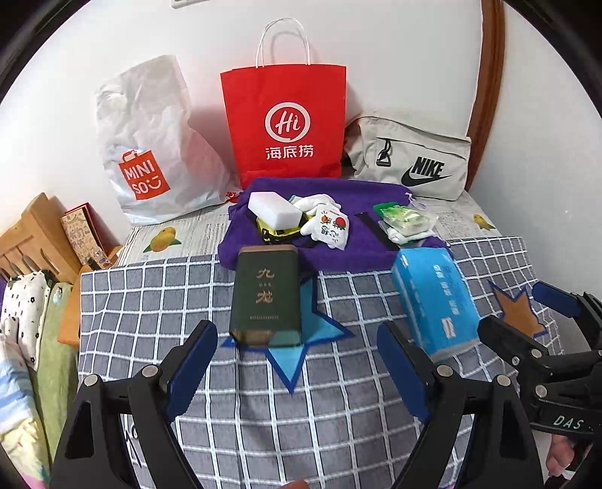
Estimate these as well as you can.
Which is the more distant of point [362, 407] and point [275, 83]?
Point [275, 83], I'd say.
How far off is point [243, 273] from whoever took this picture?
Roughly 27.7 cm from the viewpoint.
Give me the depth of point [265, 93].
33.1 cm or so.
Camera distance of point [309, 127]?
About 39.3 cm from the camera.
Need depth of point [173, 390] from the camera.
Depth: 6.3 cm.
